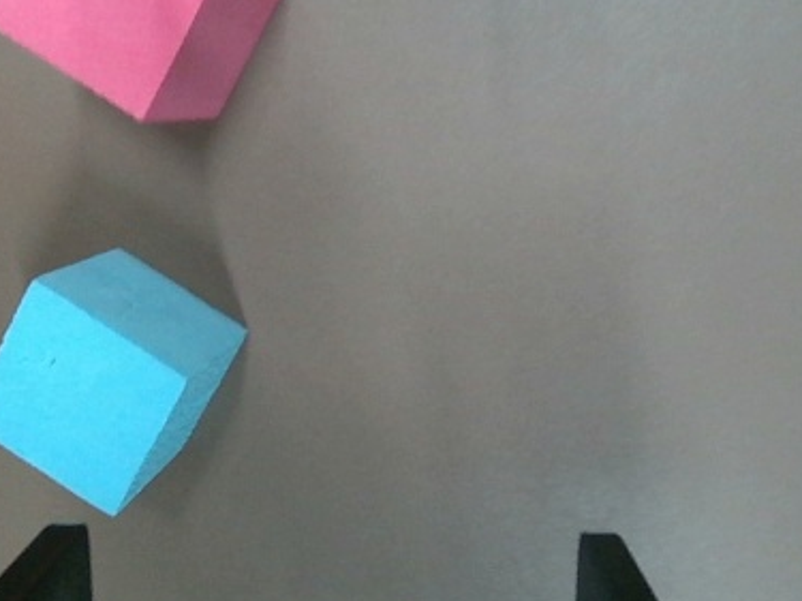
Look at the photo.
1. Someone directly in front of the camera, looking back at it, wants to face the light blue block near x=112, y=360. Should they turn left or right?
1) left
2) right
2)
2. Suppose the arm on whichever side of the frame is closer handles the pink block near x=150, y=5. Is that the right-side arm?
1) no
2) yes
1)
3. Measuring sideways from the pink block near x=150, y=5, which edge of the frame, right or left, could a ruler reach only in the longest distance?
1) left
2) right
2)
4. If this image were spun half a turn, would the gripper appear left of the light blue block near x=112, y=360?
1) yes
2) no
1)
